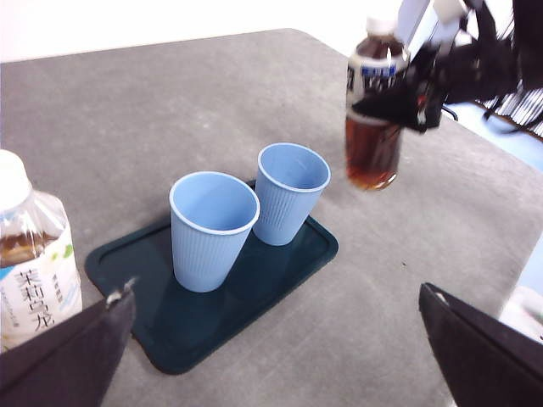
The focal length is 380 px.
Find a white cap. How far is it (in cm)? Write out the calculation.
Pixel: (15, 186)
Edge pixels: (15, 154), (15, 206)
Size in the image = 206 - 154 = 52 px
Real size ≈ 2.6 cm
Distance = focal length · real size / size in the image = 380 · 2.6 / 52 = 19.0 cm
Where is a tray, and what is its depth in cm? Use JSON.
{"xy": [181, 324], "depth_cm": 38.0}
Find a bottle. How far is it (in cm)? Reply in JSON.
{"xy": [40, 283], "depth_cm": 21.9}
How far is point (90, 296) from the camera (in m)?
0.38
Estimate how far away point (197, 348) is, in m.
0.36
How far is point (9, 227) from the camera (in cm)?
20.0
